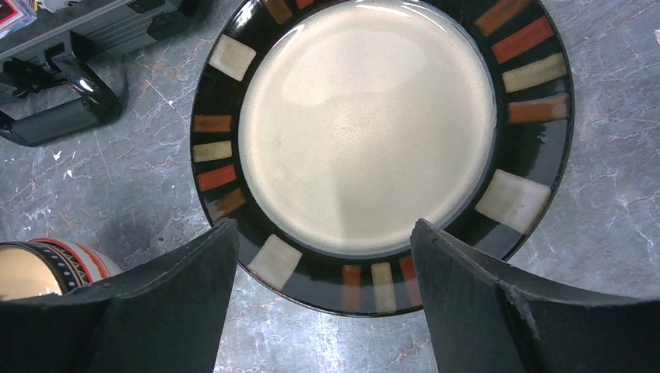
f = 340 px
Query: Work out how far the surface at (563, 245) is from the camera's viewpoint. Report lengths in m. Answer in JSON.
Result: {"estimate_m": 0.178}
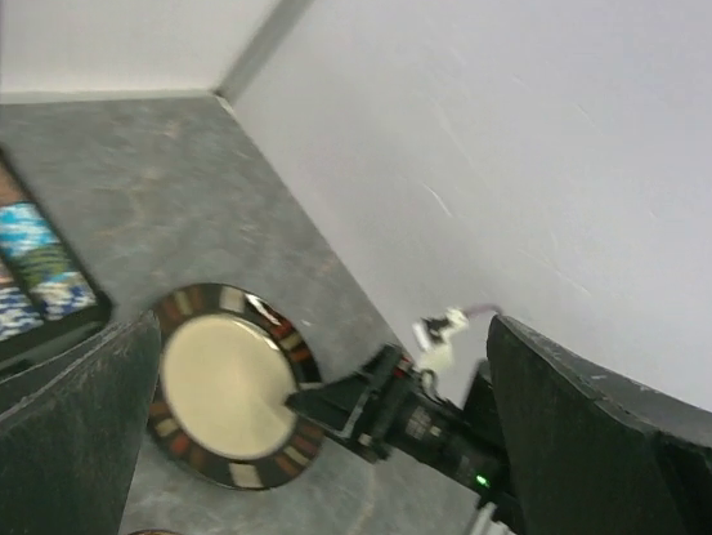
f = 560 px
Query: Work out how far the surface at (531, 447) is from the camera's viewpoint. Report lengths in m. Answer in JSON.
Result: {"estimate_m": 0.118}
